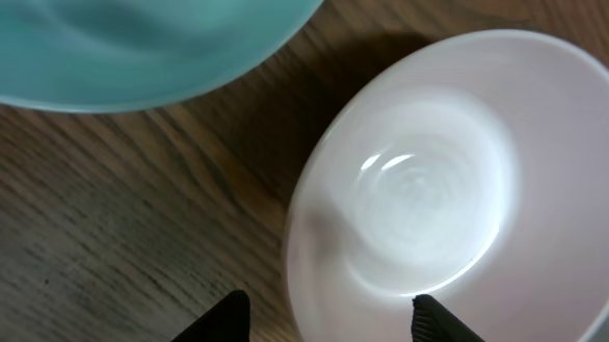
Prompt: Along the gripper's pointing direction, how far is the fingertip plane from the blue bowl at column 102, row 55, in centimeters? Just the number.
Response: 4.1

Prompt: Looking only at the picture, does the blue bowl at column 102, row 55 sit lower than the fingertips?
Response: no

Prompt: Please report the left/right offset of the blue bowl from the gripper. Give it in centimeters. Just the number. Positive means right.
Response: -7.2

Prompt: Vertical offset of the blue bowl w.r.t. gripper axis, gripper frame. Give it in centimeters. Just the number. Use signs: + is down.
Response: -6.3

